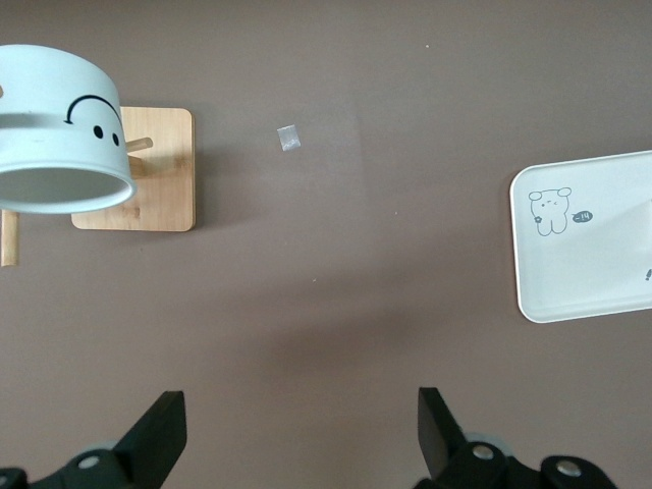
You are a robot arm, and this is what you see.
Looking from the camera, how much further away is point (98, 343) than point (45, 65)? Reply in plain English. Around 303 mm deeper.
Looking from the camera, how much further away is point (257, 419) than point (126, 187)? Reply in plain English. Around 269 mm deeper.
From the camera's point of view, is point (232, 275) more than 390 mm away? yes
In this photo, does point (618, 327) lie less than 400 mm from the point the shot was taken from? no
how far apart point (257, 419) and point (232, 275)
Reply in plain English. 213 mm
Compute the norm of the vector from point (45, 65) to point (98, 343). Reply in plain English. Around 418 mm, point to point.
